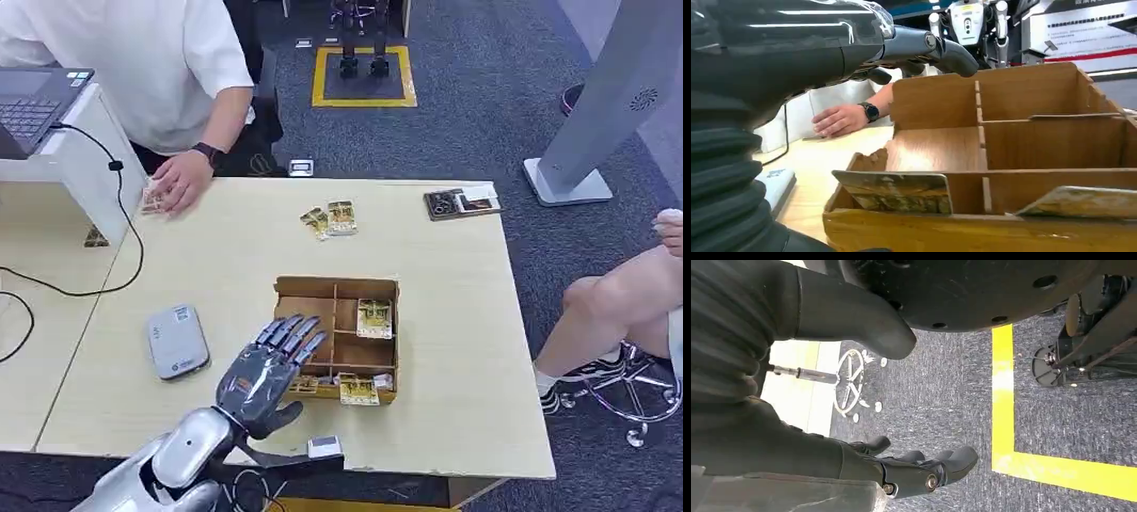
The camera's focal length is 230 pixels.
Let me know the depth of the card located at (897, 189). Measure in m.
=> approx. 0.111 m
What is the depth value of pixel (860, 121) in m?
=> approx. 0.667 m
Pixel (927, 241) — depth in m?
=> approx. 0.127 m
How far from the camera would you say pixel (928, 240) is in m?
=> approx. 0.127 m
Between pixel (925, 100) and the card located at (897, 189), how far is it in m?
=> approx. 0.176 m
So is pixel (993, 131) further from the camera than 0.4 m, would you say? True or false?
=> false
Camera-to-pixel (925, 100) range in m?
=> approx. 0.274 m
